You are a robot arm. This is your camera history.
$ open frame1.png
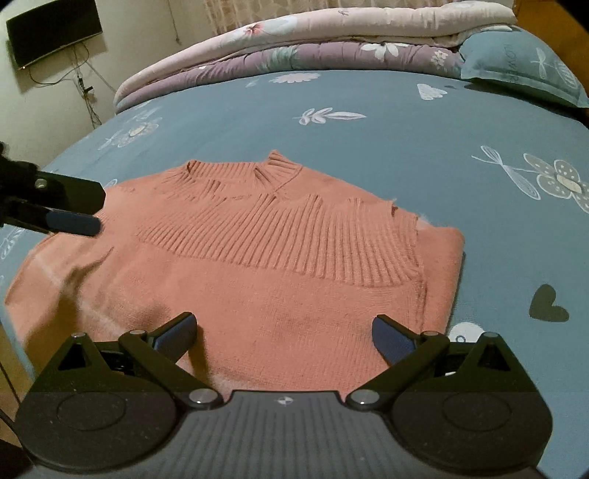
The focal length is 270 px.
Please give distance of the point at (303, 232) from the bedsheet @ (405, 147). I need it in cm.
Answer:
20.5 centimeters.
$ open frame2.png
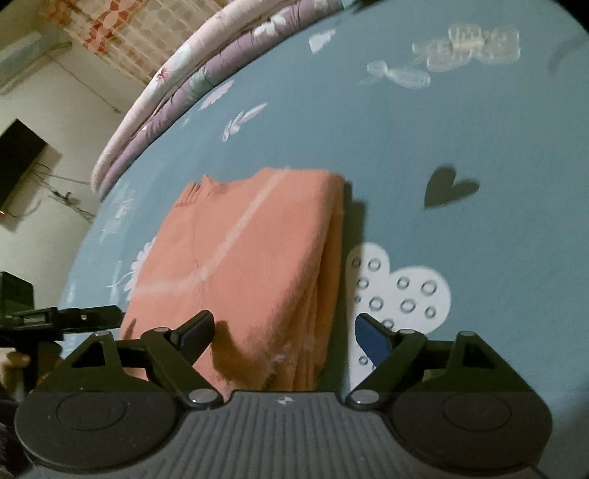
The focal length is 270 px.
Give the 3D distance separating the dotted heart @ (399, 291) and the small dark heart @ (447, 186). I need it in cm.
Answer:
8.2 centimeters.
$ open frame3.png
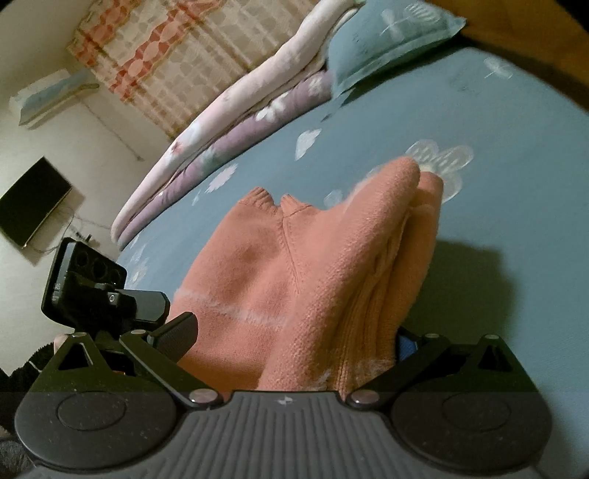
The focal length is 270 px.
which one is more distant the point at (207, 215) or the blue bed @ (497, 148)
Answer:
The point at (207, 215).
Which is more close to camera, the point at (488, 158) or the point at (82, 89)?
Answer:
The point at (488, 158).
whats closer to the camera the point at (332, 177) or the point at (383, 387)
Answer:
The point at (383, 387).
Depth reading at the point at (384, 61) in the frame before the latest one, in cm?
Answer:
28.4 centimeters.
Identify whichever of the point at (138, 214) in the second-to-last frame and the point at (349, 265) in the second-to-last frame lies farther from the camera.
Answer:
The point at (138, 214) in the second-to-last frame.
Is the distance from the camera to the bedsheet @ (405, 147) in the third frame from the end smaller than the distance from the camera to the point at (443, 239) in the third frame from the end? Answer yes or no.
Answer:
No.
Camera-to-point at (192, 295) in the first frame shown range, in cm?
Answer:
18.0 centimeters.
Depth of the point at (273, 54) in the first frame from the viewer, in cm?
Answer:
75.5 centimeters.
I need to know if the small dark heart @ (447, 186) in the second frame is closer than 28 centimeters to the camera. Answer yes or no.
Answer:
Yes.
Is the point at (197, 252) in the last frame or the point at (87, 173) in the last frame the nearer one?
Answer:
The point at (197, 252) in the last frame.
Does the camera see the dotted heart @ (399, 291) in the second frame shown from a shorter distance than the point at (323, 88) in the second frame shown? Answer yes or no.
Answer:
Yes.
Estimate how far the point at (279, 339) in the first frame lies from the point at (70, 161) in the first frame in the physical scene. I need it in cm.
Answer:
96.1 centimeters.
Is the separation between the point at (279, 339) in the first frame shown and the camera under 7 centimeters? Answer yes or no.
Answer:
No.
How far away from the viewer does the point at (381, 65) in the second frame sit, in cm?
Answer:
28.5 centimeters.
